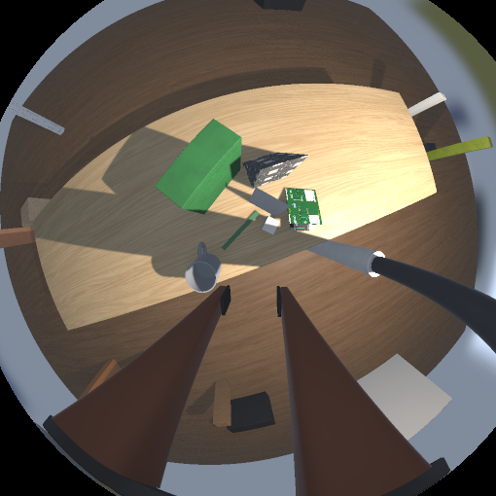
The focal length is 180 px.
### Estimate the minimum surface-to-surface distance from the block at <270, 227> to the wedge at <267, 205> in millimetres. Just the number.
10

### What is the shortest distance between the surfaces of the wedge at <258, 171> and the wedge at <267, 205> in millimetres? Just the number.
17

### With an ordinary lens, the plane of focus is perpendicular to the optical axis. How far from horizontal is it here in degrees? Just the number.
8

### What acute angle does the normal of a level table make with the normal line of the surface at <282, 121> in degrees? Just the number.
0

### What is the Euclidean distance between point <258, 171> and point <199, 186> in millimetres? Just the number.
111

